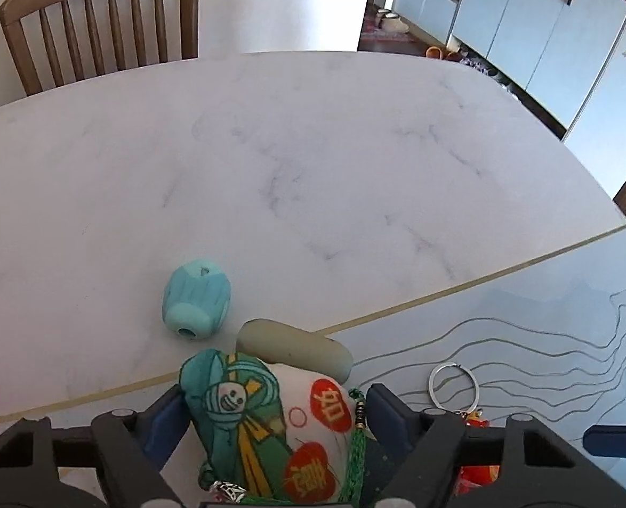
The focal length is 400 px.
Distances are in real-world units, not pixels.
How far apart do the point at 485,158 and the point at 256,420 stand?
0.290 meters

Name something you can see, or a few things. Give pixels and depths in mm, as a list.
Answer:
- white cloth sachet [283, 432]: 121 mm
- teal ribbed toy [192, 304]: 172 mm
- marble table [283, 166]: 265 mm

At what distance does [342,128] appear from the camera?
302 mm

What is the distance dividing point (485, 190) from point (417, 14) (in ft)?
8.875

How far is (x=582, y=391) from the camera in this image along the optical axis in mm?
197

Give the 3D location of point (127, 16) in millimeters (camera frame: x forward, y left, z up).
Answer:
(751, 419, 582)

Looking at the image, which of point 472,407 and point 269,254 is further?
point 269,254

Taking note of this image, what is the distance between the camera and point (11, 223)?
0.679 ft

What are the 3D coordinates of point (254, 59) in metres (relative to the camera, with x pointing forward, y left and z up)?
(0.356, 0.053, 0.192)

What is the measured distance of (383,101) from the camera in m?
0.339

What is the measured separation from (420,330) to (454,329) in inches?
0.86

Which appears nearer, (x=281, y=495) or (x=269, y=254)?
(x=281, y=495)

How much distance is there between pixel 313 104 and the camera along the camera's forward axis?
1.041 feet

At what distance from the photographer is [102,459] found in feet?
0.222

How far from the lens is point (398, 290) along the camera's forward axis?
219 mm

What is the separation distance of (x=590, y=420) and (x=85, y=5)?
1.084 m

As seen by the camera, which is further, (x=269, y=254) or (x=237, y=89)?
(x=237, y=89)

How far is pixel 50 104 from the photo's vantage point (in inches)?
11.32
